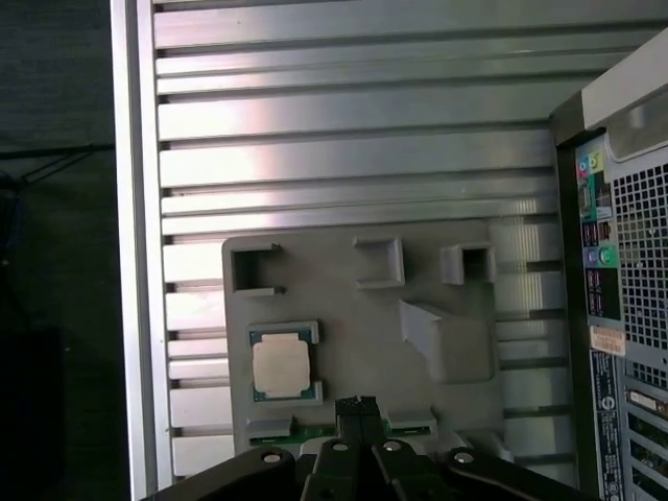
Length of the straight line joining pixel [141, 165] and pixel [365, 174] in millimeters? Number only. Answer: 190
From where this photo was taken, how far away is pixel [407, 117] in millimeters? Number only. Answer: 346
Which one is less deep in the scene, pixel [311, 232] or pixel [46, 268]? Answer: pixel [311, 232]
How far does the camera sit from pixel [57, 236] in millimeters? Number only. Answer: 1200
